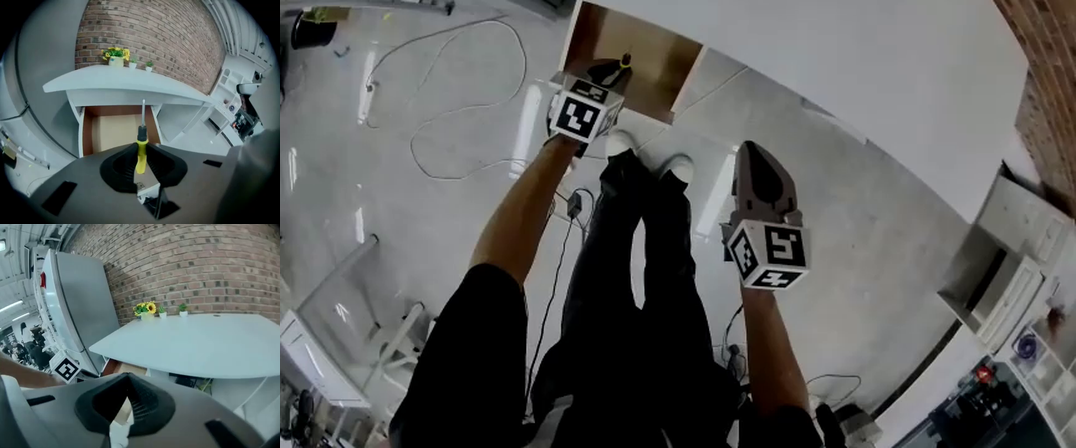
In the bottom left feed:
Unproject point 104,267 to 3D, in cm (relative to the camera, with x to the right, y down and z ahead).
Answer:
(-37.3, -78.6, 71.8)

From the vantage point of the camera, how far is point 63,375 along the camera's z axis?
0.16 meters

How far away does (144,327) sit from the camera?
0.56 m

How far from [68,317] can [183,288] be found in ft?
2.89

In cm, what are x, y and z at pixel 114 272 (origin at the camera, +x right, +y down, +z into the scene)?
(-24.7, -67.6, 71.5)

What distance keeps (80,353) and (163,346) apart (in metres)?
0.58

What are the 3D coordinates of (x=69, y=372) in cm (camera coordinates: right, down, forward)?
(-20.1, 11.1, 17.9)

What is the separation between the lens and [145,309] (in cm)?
64.0

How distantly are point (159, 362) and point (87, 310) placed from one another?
0.64 meters

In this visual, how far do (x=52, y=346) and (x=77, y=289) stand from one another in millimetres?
1722

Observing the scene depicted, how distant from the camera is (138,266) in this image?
2.015 feet

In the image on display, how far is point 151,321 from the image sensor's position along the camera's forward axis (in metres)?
0.67

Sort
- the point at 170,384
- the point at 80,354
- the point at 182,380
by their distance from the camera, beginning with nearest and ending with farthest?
the point at 170,384, the point at 80,354, the point at 182,380

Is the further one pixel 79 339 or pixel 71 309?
pixel 79 339

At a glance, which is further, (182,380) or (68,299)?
(182,380)

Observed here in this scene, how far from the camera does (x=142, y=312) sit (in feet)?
2.23

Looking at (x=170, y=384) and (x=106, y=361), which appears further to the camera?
(x=106, y=361)

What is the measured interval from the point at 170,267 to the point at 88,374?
0.87 m

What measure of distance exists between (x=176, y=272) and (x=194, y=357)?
2.125 feet

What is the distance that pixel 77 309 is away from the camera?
481 millimetres

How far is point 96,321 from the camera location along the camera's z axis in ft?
2.13

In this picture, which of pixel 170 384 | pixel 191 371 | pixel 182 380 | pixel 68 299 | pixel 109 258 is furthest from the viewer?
pixel 182 380

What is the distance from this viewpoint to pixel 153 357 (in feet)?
0.89
